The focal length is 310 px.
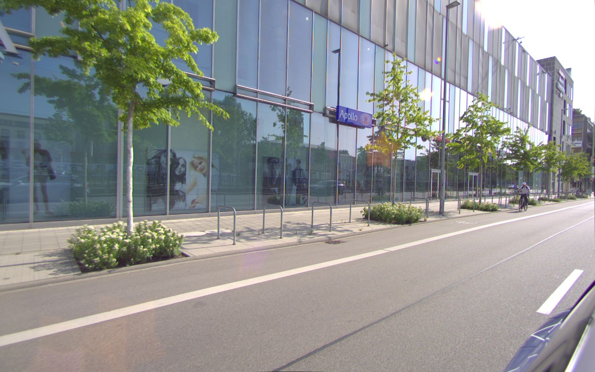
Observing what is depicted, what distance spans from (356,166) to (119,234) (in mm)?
12483

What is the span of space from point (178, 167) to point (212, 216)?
7.59 ft

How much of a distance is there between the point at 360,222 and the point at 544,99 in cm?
4773

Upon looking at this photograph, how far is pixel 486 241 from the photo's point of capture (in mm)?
8308

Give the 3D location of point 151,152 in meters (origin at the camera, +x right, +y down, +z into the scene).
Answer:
(-4.74, -0.95, 10.23)

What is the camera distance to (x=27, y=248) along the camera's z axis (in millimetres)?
6236

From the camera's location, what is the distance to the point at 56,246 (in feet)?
21.4

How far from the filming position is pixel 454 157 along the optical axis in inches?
1179

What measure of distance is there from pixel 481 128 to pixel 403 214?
1089 centimetres

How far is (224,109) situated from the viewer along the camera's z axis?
7209 mm

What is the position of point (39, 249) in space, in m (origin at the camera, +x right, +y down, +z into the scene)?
(-5.13, 1.30, 6.22)

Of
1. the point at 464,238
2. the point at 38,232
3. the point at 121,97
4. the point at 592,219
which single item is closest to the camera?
the point at 121,97

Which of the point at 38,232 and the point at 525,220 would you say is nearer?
the point at 38,232

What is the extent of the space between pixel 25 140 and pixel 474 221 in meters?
15.1

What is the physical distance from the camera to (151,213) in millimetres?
10014

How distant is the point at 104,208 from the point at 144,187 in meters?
10.7

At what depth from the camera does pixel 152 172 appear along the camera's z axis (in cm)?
1035

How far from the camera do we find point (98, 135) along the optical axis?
10796mm

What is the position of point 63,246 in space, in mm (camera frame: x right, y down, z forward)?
(-4863, 1309, 6514)

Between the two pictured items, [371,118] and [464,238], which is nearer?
[464,238]

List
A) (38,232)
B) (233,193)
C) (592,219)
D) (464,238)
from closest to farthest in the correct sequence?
(38,232)
(464,238)
(592,219)
(233,193)

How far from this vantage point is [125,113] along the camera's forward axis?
20.3 feet

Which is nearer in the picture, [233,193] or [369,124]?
[369,124]
